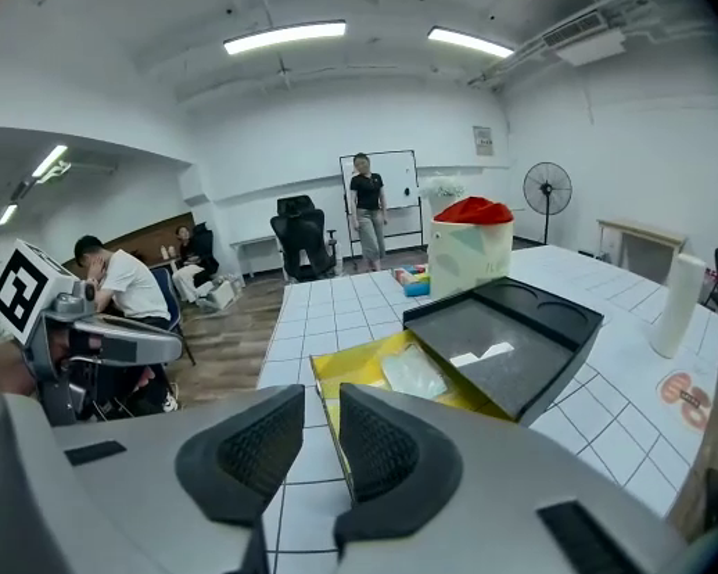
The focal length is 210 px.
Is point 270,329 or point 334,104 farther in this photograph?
point 334,104

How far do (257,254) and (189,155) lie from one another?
202.4 centimetres

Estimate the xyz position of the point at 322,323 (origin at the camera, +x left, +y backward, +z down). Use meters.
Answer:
(0.081, -0.457, 0.083)

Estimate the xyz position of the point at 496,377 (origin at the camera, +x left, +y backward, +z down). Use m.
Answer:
(-0.153, -0.205, 0.098)

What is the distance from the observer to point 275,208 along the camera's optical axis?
3.106 meters

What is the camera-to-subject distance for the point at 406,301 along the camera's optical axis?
51.7 centimetres

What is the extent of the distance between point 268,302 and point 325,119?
293.2 cm

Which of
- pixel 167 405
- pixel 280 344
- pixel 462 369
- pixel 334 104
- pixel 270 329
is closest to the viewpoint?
pixel 462 369

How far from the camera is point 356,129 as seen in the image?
2862 millimetres

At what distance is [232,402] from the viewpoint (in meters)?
0.067

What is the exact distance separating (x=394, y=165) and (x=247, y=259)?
2932mm

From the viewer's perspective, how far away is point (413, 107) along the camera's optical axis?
2.851m

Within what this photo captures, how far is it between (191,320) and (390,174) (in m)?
3.553

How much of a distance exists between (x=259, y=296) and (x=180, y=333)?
1374mm

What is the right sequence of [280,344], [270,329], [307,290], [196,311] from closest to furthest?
[280,344] → [307,290] → [270,329] → [196,311]

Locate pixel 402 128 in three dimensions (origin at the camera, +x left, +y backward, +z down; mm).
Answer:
(-797, -2953, -2578)

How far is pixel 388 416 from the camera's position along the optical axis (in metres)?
0.074

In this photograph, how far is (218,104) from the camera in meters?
2.267

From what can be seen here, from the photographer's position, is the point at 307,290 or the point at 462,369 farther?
the point at 307,290

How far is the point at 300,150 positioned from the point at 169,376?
3.398 meters

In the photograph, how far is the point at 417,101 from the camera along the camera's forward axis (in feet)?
9.273

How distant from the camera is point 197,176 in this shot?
2491mm

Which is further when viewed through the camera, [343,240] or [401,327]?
[343,240]
